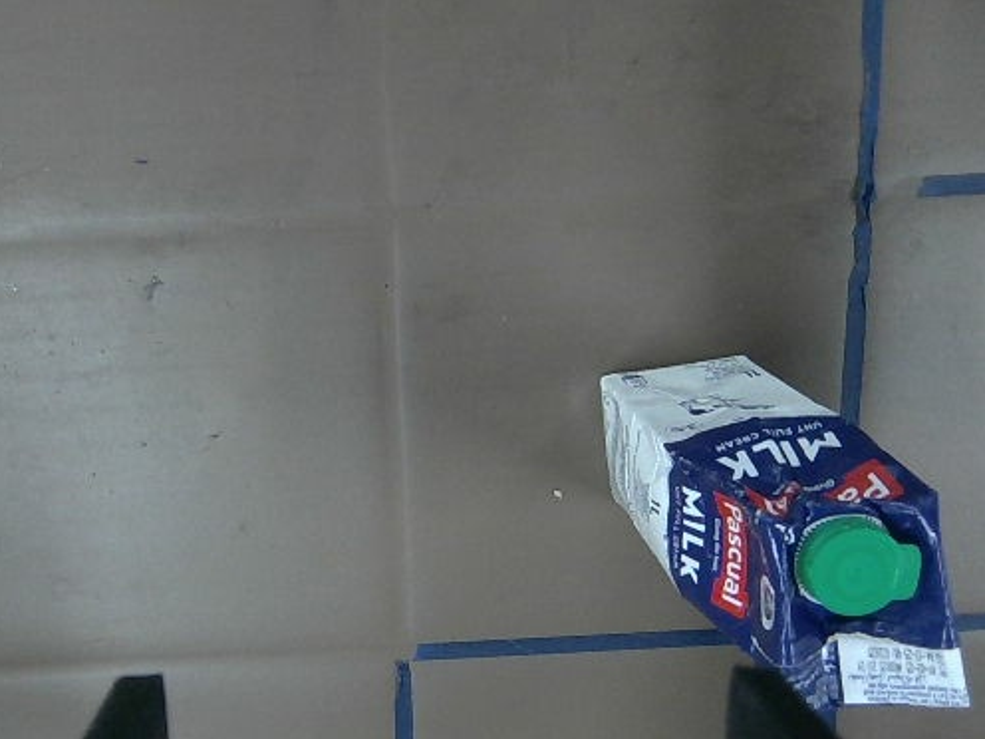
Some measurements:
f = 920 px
Q1. How big is the sideways gap from the hand to the green cap at pixel (852, 569), and which way (centimetres)? Round it.
A1. right by 14

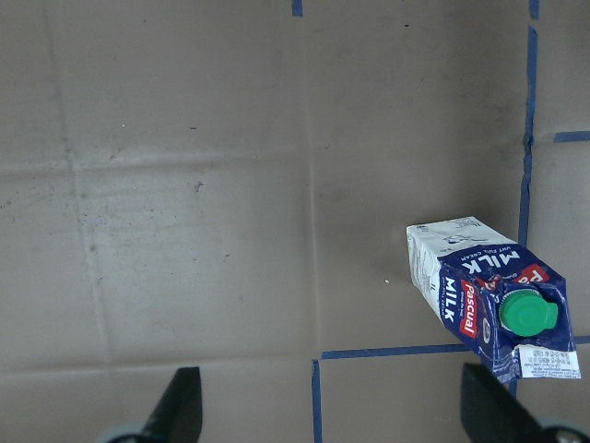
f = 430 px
Q2. How big is the sideways gap from the hand to the green cap at pixel (525, 314), and which way (centimetres)? Round it.
A2. right by 14

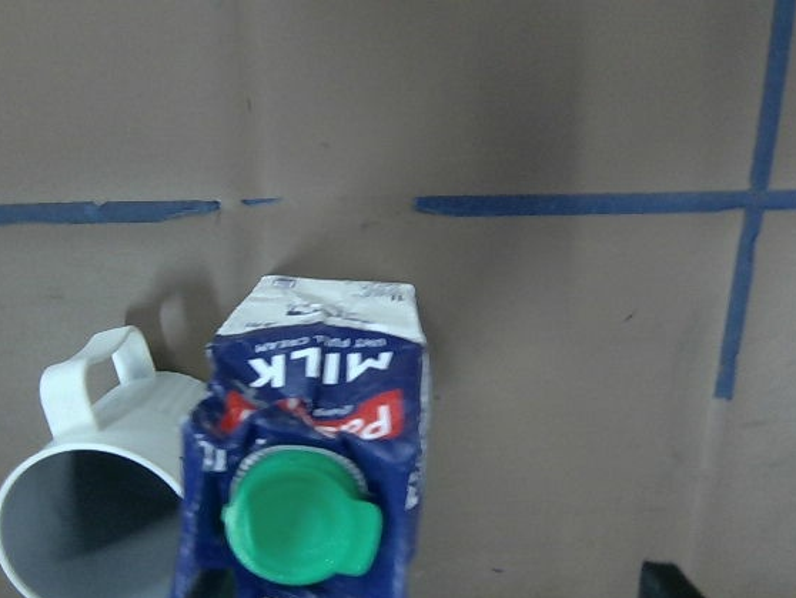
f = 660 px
Q3. How big is the sideways gap from the hand to the green cap at pixel (303, 527), and which way (centimetres)? Round it.
A3. left by 3

